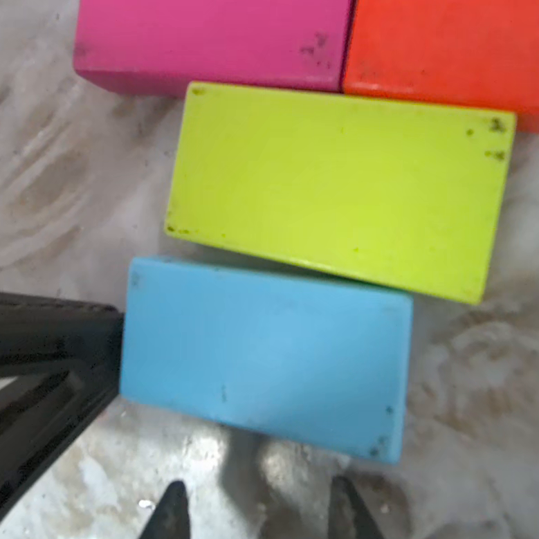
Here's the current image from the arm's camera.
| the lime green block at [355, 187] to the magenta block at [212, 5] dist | 4.4 centimeters |
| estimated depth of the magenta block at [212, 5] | 9.1 centimeters |
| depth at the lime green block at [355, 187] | 8.2 centimeters |
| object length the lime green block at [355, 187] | 5.9 centimeters |
